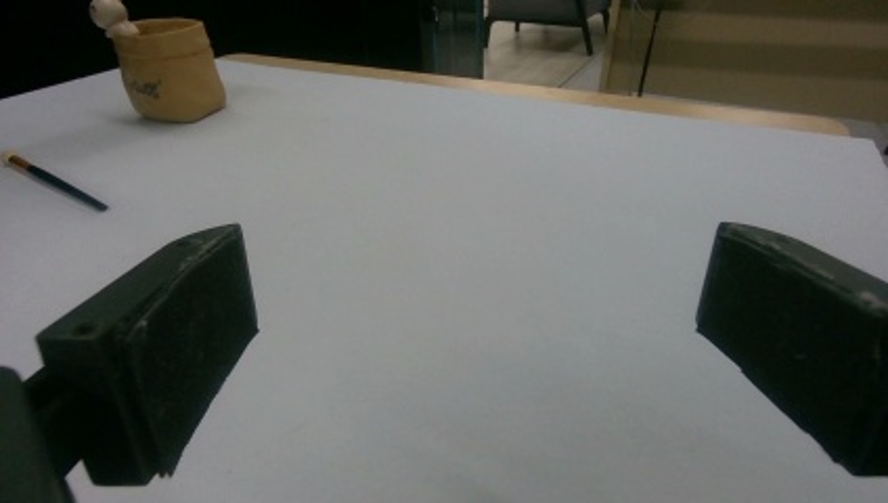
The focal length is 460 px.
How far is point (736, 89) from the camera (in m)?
1.330
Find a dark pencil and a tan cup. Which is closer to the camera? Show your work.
Dark pencil: at (53, 179), depth ~ 32.6 cm
Tan cup: at (164, 57), depth ~ 38.7 cm
Comparison: 32.6 < 38.7
Answer: dark pencil
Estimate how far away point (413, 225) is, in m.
0.269
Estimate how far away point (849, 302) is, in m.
0.063
